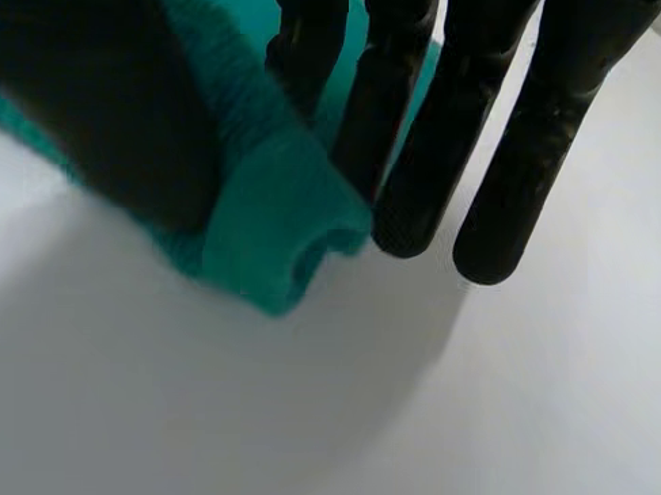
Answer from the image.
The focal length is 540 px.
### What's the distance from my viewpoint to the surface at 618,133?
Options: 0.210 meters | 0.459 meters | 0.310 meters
0.310 meters

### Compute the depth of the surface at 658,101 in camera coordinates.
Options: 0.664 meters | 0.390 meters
0.390 meters

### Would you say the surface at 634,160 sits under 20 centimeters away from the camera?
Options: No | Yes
No

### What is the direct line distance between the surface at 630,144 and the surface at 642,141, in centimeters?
2.0 centimeters

